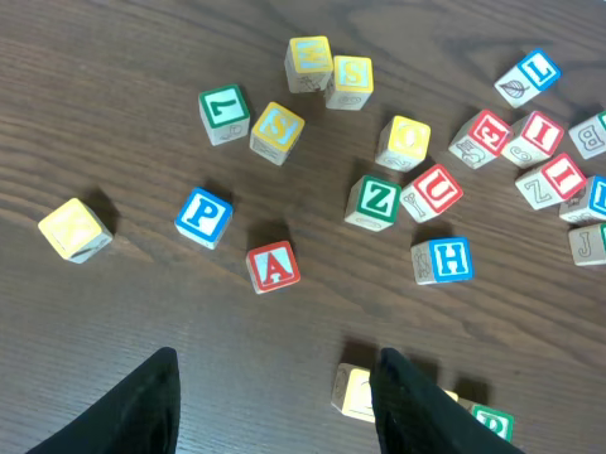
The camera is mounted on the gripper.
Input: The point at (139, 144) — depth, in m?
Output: The camera is 0.306 m from the point at (139, 144).
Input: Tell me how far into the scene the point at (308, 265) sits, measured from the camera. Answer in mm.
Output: Roughly 312 mm.
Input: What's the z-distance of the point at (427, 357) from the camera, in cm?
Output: About 31.5 cm from the camera.
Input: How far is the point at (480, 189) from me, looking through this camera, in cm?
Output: About 35.2 cm from the camera.
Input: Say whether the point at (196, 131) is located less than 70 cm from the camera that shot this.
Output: Yes.
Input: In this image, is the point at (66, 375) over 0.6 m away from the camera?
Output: No.
